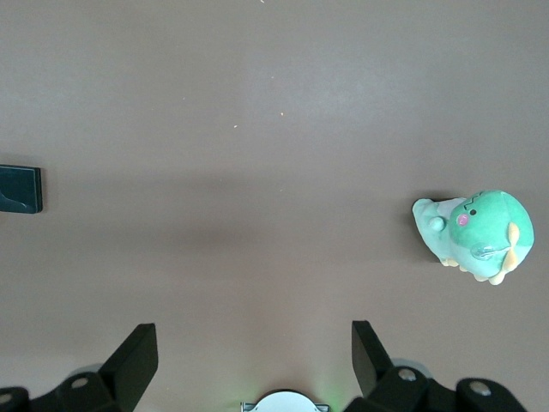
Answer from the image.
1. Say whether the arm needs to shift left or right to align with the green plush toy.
Right
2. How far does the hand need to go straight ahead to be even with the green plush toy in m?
0.279 meters
